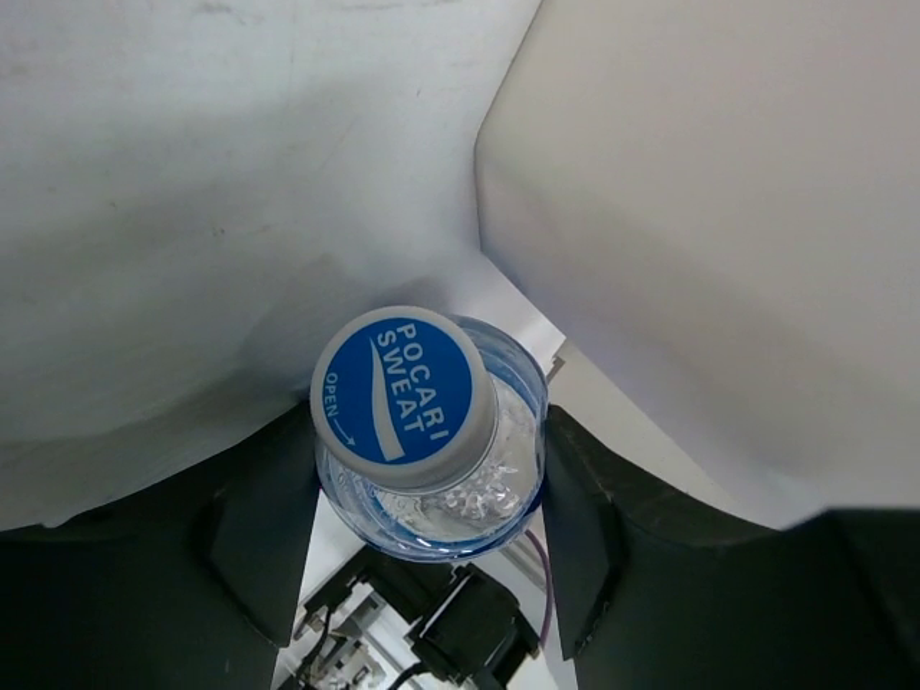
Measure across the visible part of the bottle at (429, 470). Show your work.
True span ≈ 5.4 cm
Opposite edges: (429, 311), (429, 561)
Span in pixels = 561 - 311 = 250 px
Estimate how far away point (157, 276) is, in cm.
7.3
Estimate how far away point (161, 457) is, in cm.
10.5
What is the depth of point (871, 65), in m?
0.08
